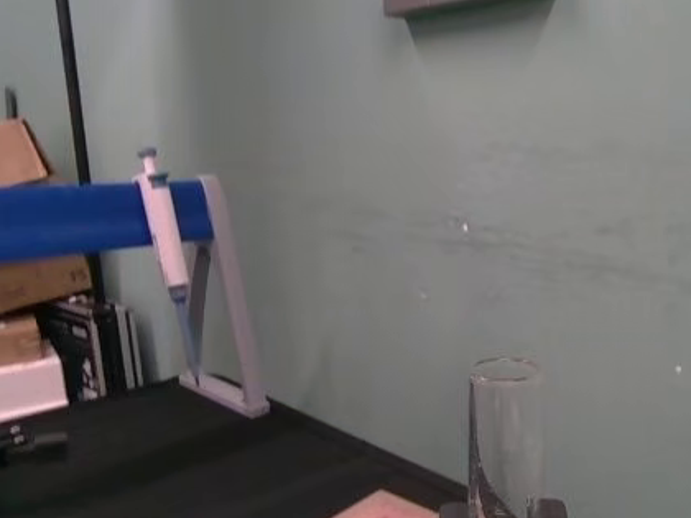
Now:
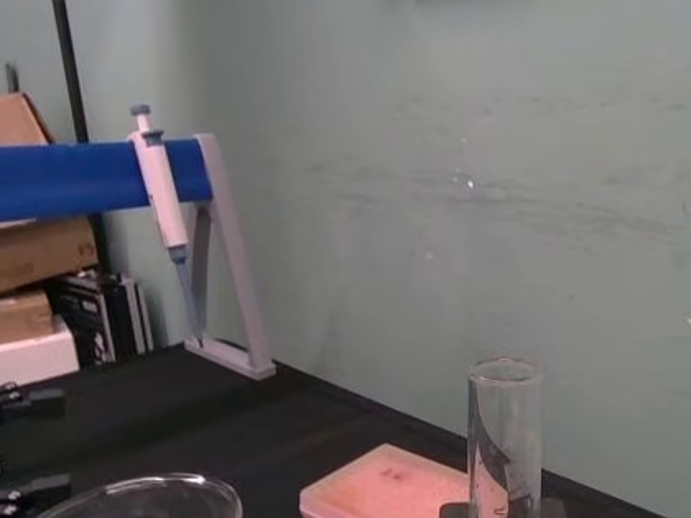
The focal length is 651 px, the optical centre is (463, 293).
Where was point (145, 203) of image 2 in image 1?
[148, 242]
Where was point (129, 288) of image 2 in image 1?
[120, 316]
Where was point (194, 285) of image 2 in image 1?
[192, 322]
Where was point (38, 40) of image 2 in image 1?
[41, 68]
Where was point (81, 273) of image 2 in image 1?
[72, 299]
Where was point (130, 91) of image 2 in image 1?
[133, 126]
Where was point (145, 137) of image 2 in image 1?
[151, 179]
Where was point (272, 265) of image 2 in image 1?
[266, 299]
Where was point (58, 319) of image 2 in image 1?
[47, 344]
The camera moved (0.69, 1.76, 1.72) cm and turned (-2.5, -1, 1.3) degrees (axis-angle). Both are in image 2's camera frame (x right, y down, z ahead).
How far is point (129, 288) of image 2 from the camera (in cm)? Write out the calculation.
Match in image 1: (120, 316)
Lens distortion: small
With the camera's turn undone = (120, 316) rotated by (2.5, 1, -1.3) degrees = (135, 295)
Disparity in y = 295 - 288 = 7 px, too small to triangulate
Depth ≈ 168.8 cm
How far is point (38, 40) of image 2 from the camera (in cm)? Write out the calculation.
Match in image 1: (41, 68)
Lens distortion: small
With the camera's turn undone = (41, 68) rotated by (2.5, 1, -1.3) degrees = (45, 48)
Disparity in y = 48 - 40 = 8 px, too small to triangulate
Depth ≈ 190.1 cm
